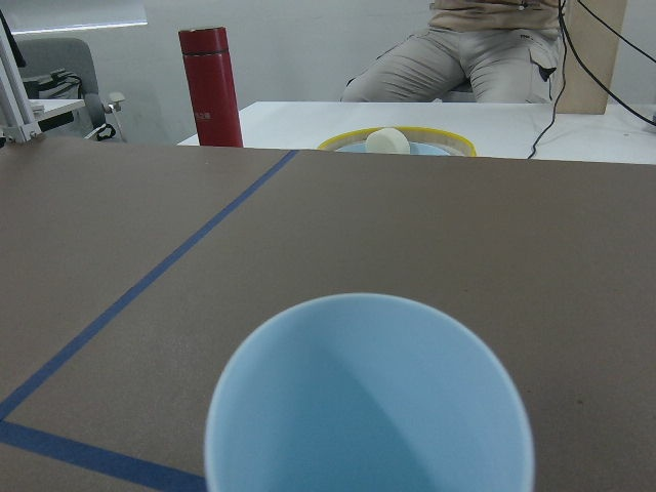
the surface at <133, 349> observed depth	262 millimetres.
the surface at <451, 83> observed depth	1404 millimetres.
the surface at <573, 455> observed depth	189 millimetres.
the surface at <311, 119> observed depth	1075 millimetres.
